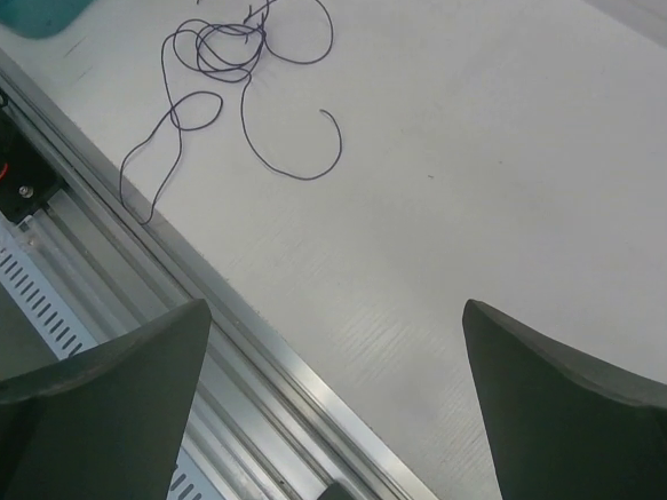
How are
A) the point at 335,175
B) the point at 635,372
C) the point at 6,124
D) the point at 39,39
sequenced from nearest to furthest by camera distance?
the point at 635,372
the point at 335,175
the point at 6,124
the point at 39,39

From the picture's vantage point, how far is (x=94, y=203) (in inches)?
18.57

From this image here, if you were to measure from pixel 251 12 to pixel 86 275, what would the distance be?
34.0cm

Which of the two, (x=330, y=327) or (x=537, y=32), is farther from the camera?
(x=537, y=32)

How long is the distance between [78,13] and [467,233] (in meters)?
0.531

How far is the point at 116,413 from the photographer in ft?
0.288

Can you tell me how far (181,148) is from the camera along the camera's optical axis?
475 mm

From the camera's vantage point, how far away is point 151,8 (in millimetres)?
534

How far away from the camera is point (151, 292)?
1.422 feet

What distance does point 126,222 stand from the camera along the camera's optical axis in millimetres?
462

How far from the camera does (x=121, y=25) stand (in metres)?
0.533

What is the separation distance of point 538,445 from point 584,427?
0.80 inches

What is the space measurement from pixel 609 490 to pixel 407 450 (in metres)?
0.321

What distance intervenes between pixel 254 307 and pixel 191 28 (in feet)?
1.107

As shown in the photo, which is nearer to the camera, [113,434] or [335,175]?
[113,434]

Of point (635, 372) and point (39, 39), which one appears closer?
point (635, 372)

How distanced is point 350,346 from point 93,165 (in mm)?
341

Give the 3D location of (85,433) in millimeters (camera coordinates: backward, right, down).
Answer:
(-78, -44, 32)

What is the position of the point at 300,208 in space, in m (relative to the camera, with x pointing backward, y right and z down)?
(-0.436, -0.032, -0.040)

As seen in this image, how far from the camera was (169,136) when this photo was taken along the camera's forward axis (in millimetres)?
481

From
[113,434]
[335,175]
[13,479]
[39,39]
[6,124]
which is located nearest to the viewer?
[13,479]

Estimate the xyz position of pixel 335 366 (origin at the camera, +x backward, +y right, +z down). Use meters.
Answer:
(-0.390, 0.002, 0.102)

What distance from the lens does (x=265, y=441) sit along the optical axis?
1.244ft
